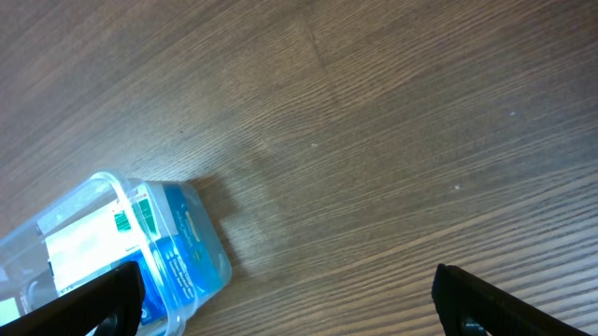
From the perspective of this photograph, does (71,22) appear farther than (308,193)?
Yes

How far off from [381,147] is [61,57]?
1.281 ft

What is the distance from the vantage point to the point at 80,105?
35.4 cm

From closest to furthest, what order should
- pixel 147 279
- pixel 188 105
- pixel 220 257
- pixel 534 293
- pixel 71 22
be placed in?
pixel 534 293 → pixel 147 279 → pixel 220 257 → pixel 188 105 → pixel 71 22

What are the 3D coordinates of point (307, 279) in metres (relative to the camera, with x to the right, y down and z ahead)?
(0.010, 0.102, 0.273)

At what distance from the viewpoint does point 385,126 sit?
0.255 m

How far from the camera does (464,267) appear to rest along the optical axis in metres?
0.237

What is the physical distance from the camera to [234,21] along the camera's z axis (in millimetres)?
296

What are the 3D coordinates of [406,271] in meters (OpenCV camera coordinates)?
(0.091, 0.086, 0.249)

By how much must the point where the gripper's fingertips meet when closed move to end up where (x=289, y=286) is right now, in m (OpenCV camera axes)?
(-0.006, 0.075, 0.184)

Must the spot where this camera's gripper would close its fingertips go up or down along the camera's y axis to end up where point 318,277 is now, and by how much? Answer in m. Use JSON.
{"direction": "down", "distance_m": 0.064}

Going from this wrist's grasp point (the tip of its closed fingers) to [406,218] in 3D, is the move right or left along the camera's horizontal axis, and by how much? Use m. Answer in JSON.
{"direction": "right", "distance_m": 0.091}

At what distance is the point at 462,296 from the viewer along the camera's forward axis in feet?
0.264

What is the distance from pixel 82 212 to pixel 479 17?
365mm

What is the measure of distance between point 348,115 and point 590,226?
19.3 cm

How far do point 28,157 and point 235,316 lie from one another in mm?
332

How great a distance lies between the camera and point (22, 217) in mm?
380

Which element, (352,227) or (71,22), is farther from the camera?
(71,22)

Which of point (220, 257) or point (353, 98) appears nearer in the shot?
point (353, 98)

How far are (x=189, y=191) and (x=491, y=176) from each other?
0.856ft

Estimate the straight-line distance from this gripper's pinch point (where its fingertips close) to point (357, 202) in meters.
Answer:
0.175

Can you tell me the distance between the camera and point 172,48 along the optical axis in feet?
1.041

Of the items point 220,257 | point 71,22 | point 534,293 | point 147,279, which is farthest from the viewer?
point 71,22

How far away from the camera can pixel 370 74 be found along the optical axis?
0.849 feet

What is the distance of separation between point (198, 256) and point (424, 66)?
24.8 centimetres

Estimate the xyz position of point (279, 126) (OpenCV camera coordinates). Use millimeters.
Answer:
(-15, -38, 282)

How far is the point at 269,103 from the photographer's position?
0.285 meters
